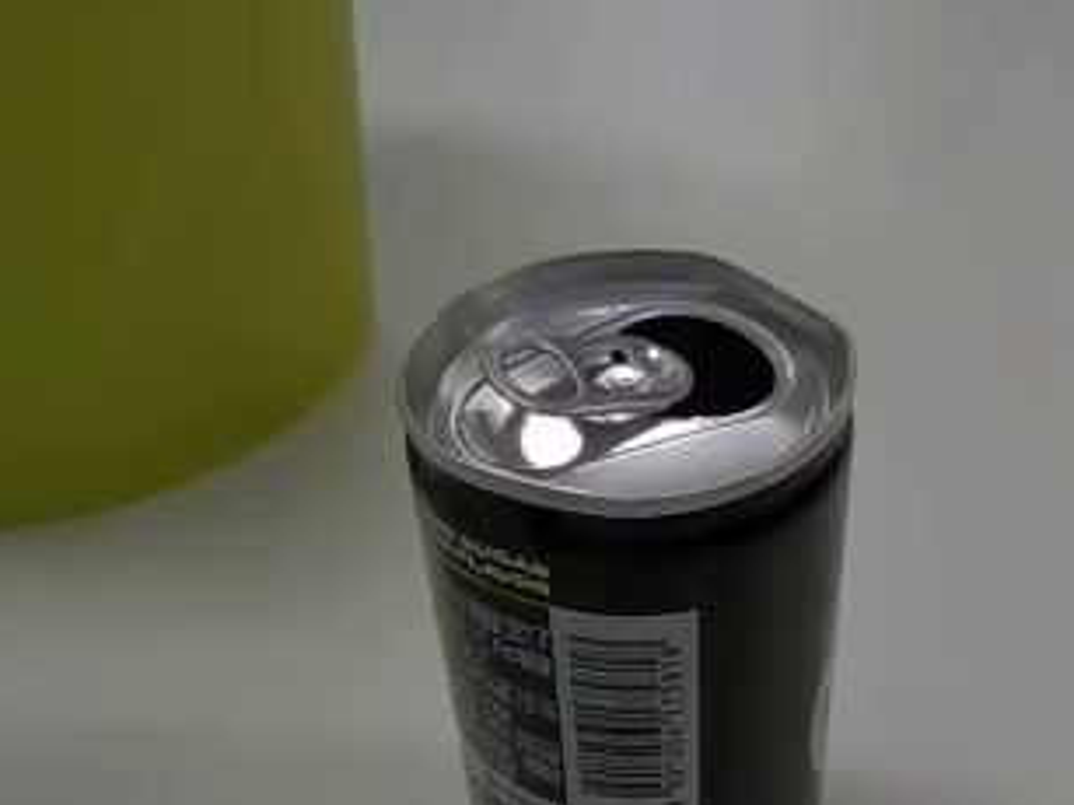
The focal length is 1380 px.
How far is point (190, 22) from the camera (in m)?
0.25
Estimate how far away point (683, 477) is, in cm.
14.2
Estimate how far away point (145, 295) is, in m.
0.27
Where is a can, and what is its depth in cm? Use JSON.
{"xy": [631, 533], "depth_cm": 14.1}
